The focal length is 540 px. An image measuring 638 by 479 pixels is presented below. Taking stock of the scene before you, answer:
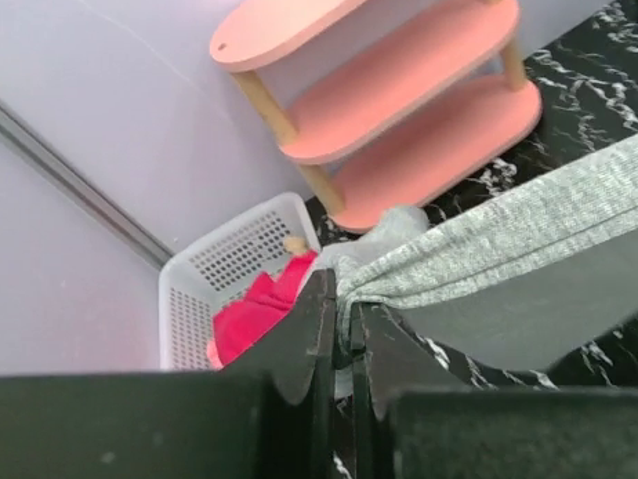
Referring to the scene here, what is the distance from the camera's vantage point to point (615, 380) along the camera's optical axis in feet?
1.861

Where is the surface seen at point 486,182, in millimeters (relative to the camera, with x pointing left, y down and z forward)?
(-256, -87, 805)

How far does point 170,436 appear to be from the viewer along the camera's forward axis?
32 millimetres

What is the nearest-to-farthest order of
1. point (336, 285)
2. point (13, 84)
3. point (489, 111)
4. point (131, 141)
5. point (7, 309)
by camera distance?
1. point (336, 285)
2. point (7, 309)
3. point (13, 84)
4. point (131, 141)
5. point (489, 111)

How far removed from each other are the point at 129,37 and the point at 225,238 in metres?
0.322

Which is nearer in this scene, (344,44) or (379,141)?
(344,44)

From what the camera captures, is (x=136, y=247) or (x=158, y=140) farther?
(x=136, y=247)

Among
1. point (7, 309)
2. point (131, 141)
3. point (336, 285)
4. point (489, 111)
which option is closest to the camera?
point (336, 285)

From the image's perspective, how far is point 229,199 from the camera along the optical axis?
3.020 feet

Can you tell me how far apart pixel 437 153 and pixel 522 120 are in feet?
0.462

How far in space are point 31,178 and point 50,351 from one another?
0.262 m

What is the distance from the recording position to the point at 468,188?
0.814m

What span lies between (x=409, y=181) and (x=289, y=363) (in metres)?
0.781

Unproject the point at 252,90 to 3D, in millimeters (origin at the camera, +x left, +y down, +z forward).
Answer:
(84, -189, 679)

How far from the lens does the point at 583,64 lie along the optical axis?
849 millimetres

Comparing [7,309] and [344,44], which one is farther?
[344,44]

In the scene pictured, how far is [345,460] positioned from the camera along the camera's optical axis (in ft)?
0.324

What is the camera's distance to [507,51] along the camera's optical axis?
31.25 inches

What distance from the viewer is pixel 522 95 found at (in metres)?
0.833

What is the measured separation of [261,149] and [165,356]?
13.76 inches

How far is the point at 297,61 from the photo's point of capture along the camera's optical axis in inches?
31.19

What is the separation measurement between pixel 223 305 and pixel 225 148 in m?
0.259

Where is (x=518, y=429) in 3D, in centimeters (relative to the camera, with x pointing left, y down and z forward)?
(-1.2, 1.1, 3.1)
